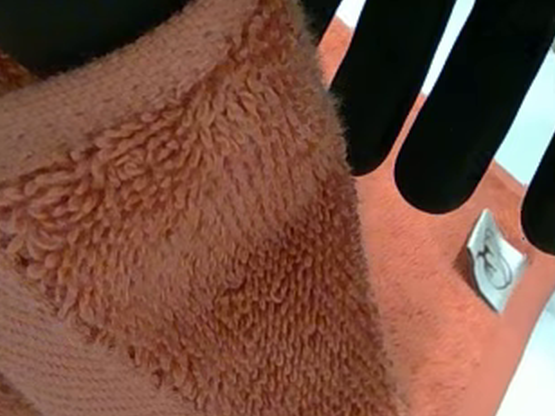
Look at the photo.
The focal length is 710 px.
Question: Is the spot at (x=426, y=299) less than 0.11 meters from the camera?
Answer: no

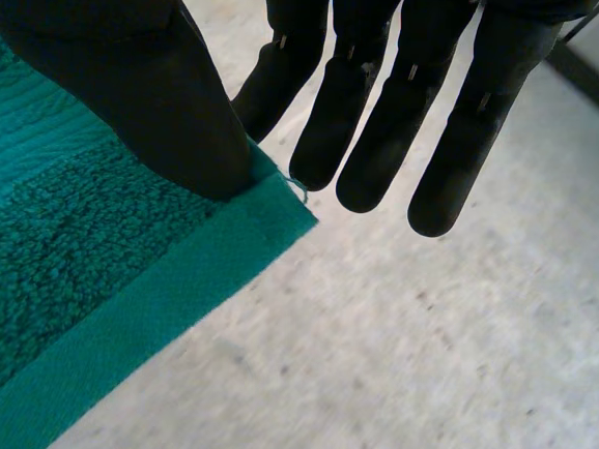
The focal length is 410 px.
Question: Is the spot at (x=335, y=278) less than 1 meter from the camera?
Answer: yes

